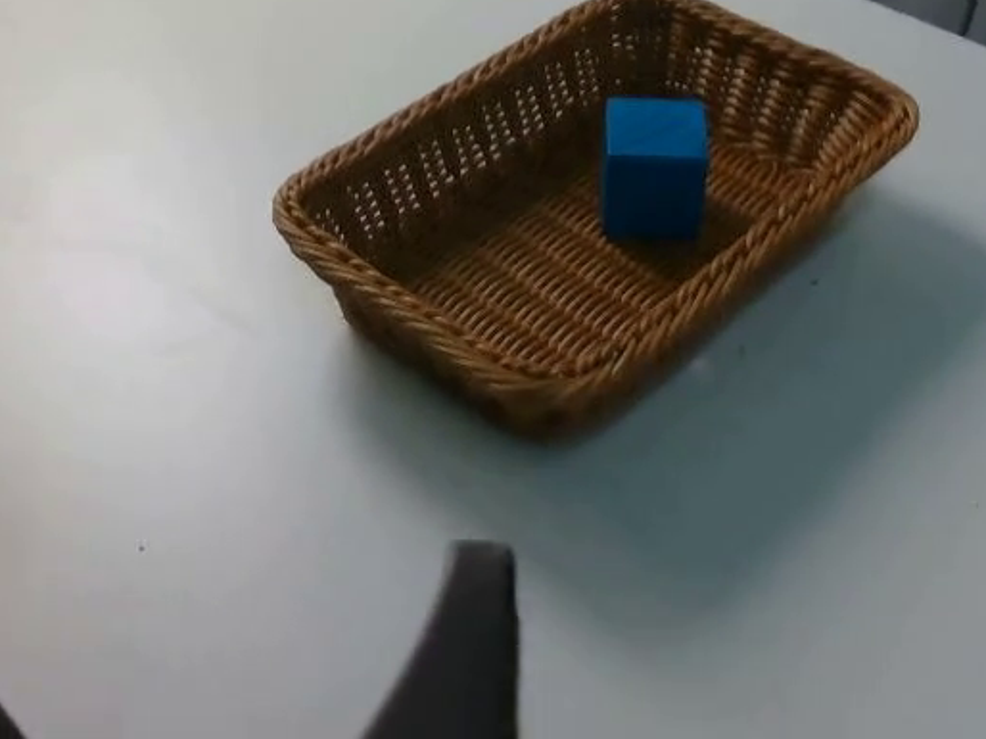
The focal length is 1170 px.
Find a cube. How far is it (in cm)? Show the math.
Location: (653, 167)
Opposite edges: (654, 98), (654, 238)
Size in pixels = 238 - 98 = 140 px
Actual size ≈ 7.4 cm
Distance from the camera = focal length * actual size / size in pixels = 1170 * 7.4 / 140 = 61.8 cm
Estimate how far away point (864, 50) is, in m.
0.760
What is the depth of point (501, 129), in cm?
65.0
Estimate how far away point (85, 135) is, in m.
0.715
